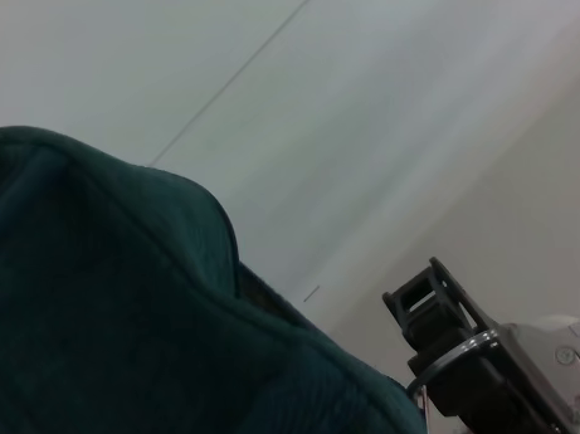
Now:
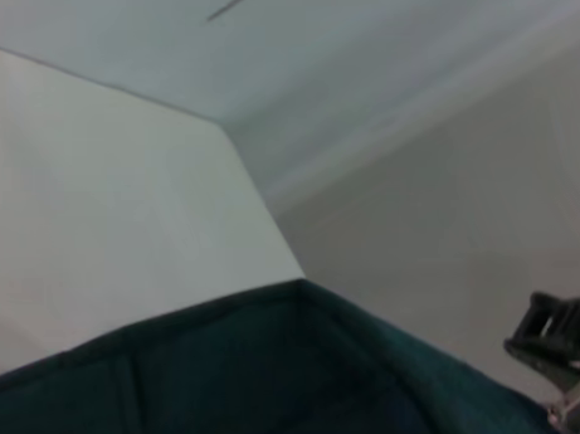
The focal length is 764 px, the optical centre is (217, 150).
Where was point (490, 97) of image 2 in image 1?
[405, 257]
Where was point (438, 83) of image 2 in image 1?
[349, 245]
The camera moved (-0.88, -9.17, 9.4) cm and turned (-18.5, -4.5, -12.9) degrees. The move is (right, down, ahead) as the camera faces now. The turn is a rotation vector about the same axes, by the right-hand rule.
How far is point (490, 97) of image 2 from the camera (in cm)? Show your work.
Same point in image 1: (405, 257)
Lens distortion: small
Corrected for the turn = (405, 257) rotated by (18.5, 4.5, 12.9) degrees = (468, 57)
Shift in y = 57 - 97 = -40 px
Pixels from centre = 57 - 150 = -93 px
Depth = (focal length · move down - pixels from centre · move ahead) / shift = (764 · (-9.17) - (-93) · 9.4) / (-40) = (-7005.88 - (-874.2)) / (-40) = -6131.68 / (-40) = 153.3 cm
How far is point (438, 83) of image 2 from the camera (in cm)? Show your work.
Same point in image 1: (349, 245)
Lens distortion: small
Corrected for the turn = (349, 245) rotated by (18.5, 4.5, 12.9) degrees = (416, 32)
Shift in y = 32 - 83 = -51 px
Pixels from centre = 32 - 150 = -118 px
Depth = (focal length · move down - pixels from centre · move ahead) / shift = (764 · (-9.17) - (-118) · 9.4) / (-51) = (-7005.88 - (-1109.2)) / (-51) = -5896.68 / (-51) = 115.6 cm
